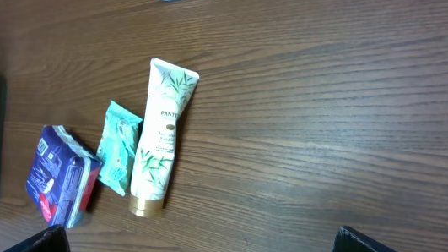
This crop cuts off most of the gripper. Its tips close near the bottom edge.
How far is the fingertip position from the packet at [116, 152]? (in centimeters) 35.5
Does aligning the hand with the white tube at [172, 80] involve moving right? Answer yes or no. no
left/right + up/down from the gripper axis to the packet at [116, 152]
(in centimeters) left by 13.1, down by 12.3
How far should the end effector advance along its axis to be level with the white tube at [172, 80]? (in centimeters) 29.4
